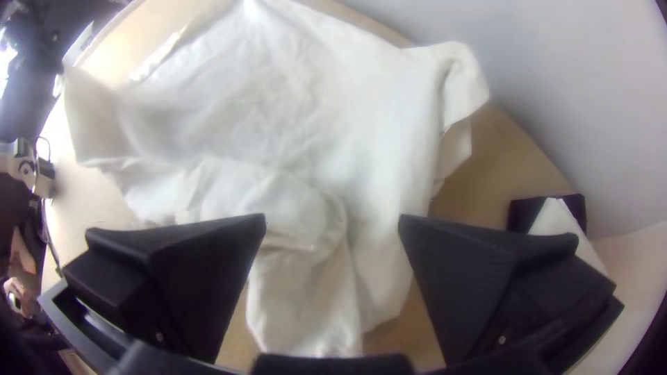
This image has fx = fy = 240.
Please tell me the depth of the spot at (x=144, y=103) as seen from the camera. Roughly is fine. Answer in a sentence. Looking through the camera, the spot at (x=144, y=103) is about 28 cm away.
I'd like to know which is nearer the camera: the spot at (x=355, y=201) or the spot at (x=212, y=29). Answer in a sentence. Comparing the spot at (x=355, y=201) and the spot at (x=212, y=29), the smaller distance from the camera belongs to the spot at (x=355, y=201).
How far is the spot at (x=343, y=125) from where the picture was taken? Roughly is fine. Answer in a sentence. The distance from the camera to the spot at (x=343, y=125) is 27 cm.
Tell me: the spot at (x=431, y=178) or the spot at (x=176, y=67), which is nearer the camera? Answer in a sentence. Measured from the camera, the closer of the spot at (x=431, y=178) and the spot at (x=176, y=67) is the spot at (x=431, y=178).
